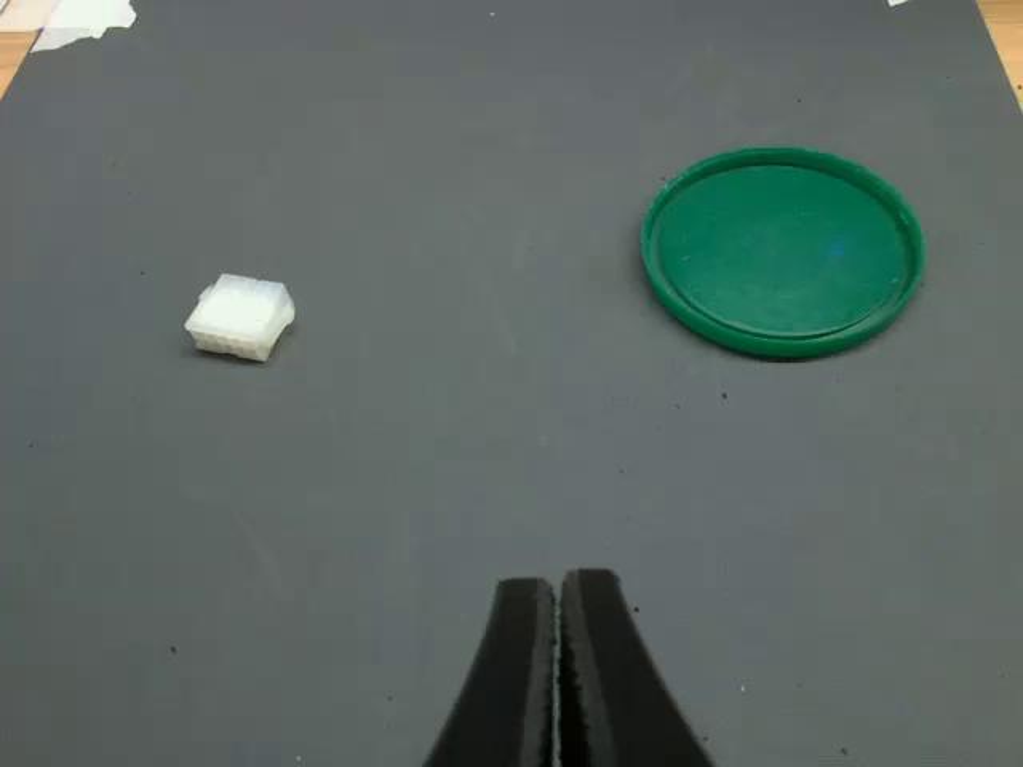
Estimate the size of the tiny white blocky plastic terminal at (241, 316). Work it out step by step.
True size: about 2.8 cm
Opposite edges: (196, 308), (288, 325)
Apparent size = sqrt((288 - 196)^2 + (325 - 308)^2) = 94 px
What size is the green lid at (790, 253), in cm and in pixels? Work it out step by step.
True size: about 8.4 cm
Opposite edges: (643, 253), (923, 253)
Apparent size = 923 - 643 = 280 px
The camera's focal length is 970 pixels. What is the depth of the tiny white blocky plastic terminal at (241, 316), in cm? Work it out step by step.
Depth = focal length * true size / apparent size = 970 * 2.8 / 94 = 28.9 cm
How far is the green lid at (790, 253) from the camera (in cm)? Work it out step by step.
Depth = focal length * true size / apparent size = 970 * 8.4 / 280 = 29.1 cm
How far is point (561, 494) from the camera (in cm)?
26.4
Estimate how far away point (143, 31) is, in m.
0.419
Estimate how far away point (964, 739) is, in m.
0.218
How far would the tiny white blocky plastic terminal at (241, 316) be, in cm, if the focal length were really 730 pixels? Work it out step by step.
Depth = focal length * true size / apparent size = 730 * 2.8 / 94 = 21.7 cm
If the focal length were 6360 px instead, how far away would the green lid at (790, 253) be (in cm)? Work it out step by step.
Depth = focal length * true size / apparent size = 6360 * 8.4 / 280 = 190.8 cm
